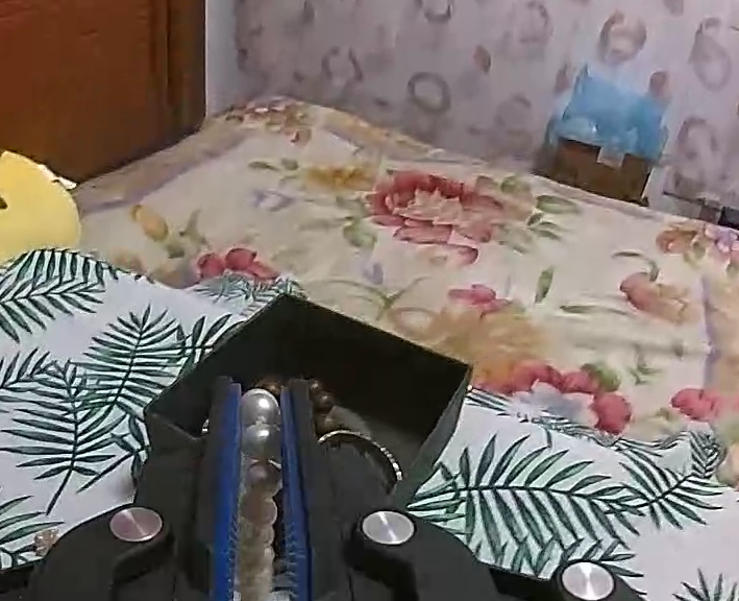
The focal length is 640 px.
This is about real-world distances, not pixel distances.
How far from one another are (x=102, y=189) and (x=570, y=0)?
1561mm

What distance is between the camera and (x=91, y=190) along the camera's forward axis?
3.501ft

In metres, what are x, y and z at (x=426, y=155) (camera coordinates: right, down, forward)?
(0.137, -0.329, 1.459)

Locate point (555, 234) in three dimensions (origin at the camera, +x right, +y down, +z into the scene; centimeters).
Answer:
(36.8, -12.3, 122.7)

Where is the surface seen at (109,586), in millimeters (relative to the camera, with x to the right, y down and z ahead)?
(-29, 35, 66)

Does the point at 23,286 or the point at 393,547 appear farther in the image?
the point at 23,286

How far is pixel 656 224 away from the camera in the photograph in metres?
1.293

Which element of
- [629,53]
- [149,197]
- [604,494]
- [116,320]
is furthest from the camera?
[629,53]

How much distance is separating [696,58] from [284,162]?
1397 millimetres

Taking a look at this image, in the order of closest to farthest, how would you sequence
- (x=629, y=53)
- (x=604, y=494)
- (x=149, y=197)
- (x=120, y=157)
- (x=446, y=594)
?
1. (x=446, y=594)
2. (x=604, y=494)
3. (x=149, y=197)
4. (x=120, y=157)
5. (x=629, y=53)

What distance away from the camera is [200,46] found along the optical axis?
2.163 meters

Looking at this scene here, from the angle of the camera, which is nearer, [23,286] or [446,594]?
[446,594]

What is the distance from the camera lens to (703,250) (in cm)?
121.8

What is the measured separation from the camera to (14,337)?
41.3 cm

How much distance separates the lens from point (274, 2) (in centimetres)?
215.9

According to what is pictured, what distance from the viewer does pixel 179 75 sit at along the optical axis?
56.03 inches

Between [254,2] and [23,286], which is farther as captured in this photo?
[254,2]

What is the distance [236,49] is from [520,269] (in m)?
1.694

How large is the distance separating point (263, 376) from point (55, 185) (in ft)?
1.775

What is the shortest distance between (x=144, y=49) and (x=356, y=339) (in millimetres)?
1155

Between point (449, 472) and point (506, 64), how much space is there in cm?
190.3

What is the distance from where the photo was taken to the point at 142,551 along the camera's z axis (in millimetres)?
74

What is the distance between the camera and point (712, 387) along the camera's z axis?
884mm
